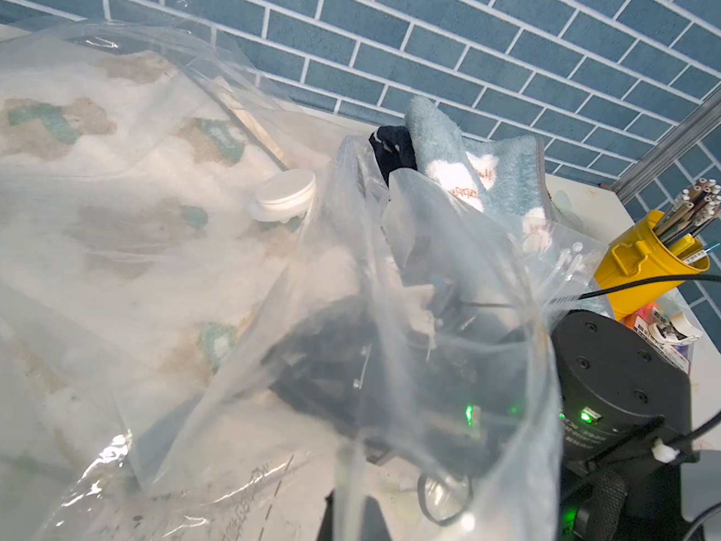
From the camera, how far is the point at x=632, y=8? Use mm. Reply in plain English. The camera is 533 millimetres from the point at x=632, y=8.
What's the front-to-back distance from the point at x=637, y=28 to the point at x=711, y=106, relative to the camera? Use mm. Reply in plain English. The gap is 110 millimetres.
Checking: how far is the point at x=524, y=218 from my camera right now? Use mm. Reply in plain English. The point at x=524, y=218 sits about 431 millimetres away.
